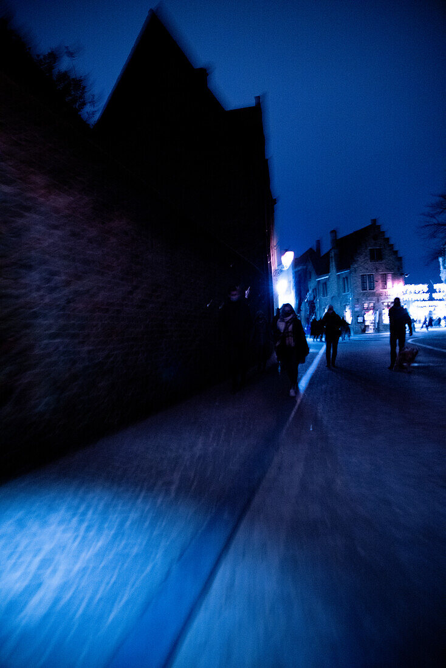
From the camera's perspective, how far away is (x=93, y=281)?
4.93 metres

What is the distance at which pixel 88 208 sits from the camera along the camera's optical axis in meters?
4.82

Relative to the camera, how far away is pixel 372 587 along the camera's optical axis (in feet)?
6.30

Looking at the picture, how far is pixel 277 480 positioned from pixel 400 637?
1.76 m

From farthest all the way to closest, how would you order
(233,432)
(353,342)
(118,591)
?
(353,342)
(233,432)
(118,591)

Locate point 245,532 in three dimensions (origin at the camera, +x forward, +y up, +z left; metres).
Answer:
(2.50, -1.37, -0.15)

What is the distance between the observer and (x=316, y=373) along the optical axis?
1113cm

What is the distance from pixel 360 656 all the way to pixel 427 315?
52624mm

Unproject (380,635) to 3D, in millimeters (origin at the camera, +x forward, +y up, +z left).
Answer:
(1629, -1360, -708)

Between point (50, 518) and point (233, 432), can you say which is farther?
point (233, 432)

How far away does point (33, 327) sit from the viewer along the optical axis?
3979 millimetres

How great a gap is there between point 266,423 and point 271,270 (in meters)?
17.6

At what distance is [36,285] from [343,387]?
669cm

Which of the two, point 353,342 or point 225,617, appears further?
point 353,342

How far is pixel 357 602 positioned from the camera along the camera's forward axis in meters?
1.82

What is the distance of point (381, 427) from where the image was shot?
4945 mm

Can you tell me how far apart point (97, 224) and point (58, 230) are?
2.54 feet

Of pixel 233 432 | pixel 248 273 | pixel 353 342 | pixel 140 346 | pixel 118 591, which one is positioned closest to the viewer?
pixel 118 591

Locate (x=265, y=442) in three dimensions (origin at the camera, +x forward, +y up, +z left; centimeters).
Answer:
(446, -134, -53)

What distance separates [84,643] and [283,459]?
2.58m

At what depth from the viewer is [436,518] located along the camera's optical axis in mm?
2574

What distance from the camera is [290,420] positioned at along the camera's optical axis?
5484mm

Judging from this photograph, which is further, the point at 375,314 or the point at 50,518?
the point at 375,314
